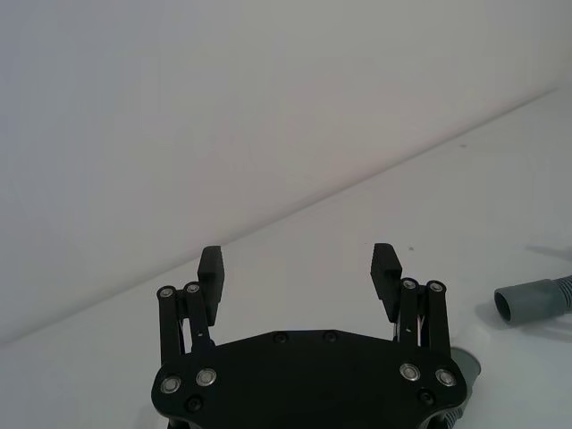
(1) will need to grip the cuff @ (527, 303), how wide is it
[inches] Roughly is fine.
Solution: 1 in
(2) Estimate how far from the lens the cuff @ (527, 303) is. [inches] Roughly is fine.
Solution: 10 in
